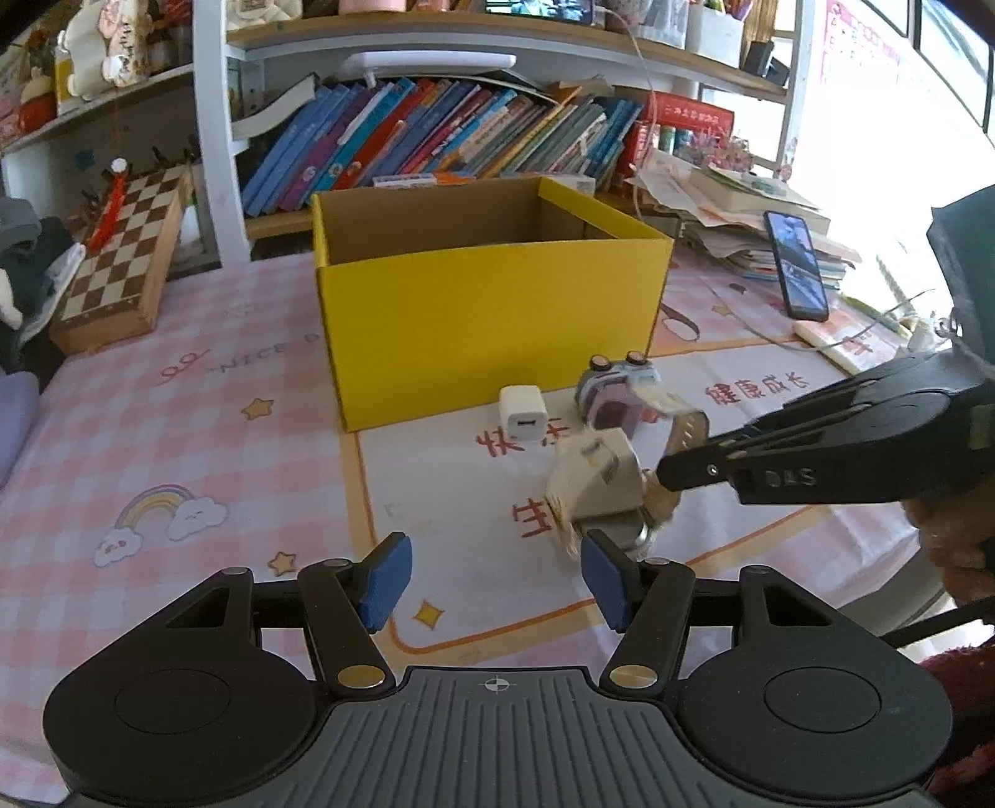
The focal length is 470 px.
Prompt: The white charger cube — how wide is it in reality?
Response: Approx. 31 mm.

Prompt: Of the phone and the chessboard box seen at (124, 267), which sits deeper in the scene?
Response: The phone.

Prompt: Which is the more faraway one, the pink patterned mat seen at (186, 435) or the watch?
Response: The pink patterned mat.

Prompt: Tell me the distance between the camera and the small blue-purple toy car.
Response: Approx. 297 mm.

